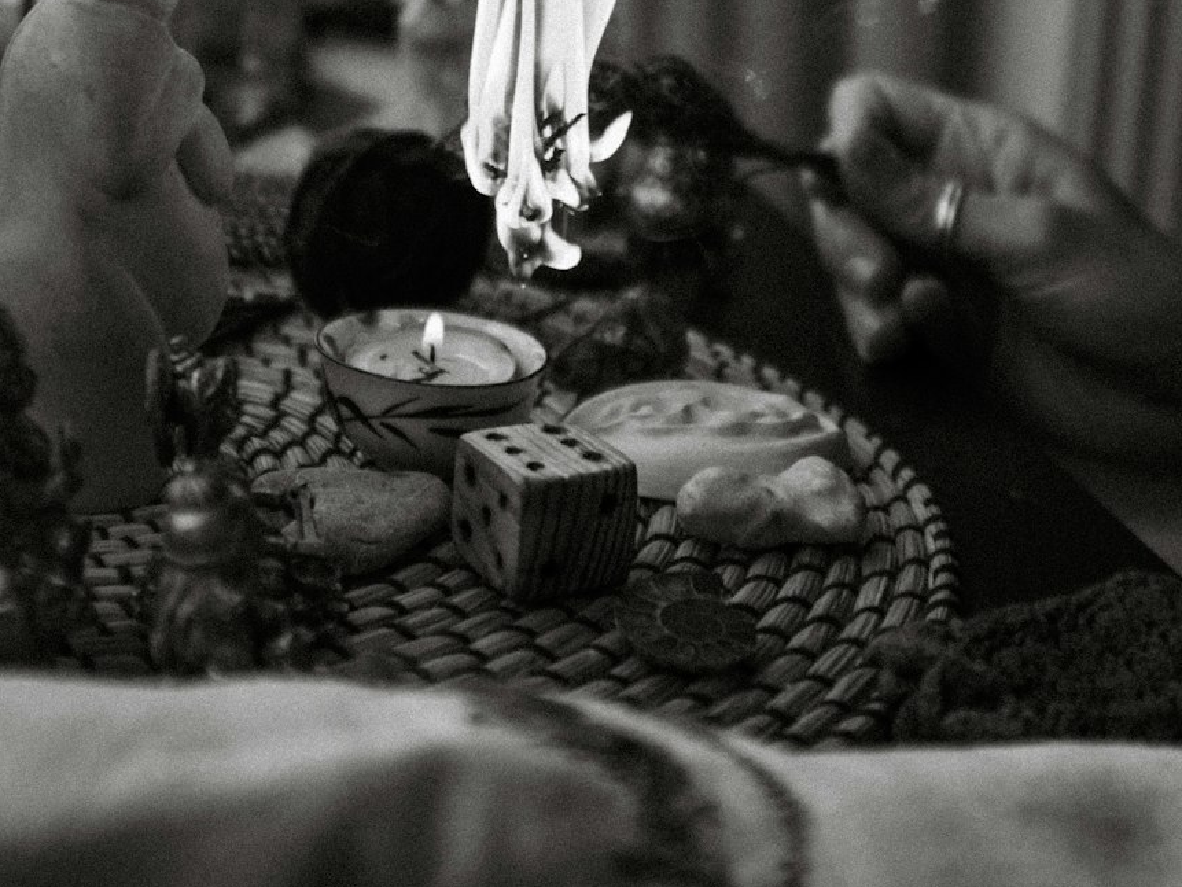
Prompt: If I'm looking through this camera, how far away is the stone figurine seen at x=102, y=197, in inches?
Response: It's roughly 36.5 in from the lens.

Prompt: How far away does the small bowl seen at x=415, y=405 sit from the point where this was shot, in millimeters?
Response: 959 mm, roughly.

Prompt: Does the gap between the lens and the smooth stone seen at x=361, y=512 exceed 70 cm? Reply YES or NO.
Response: YES

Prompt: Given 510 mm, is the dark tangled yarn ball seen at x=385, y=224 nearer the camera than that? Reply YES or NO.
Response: NO

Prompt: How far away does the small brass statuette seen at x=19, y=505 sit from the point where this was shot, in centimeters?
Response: 81.4 cm.

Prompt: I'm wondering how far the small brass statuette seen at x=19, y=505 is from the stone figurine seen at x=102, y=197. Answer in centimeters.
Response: ~13.4 cm

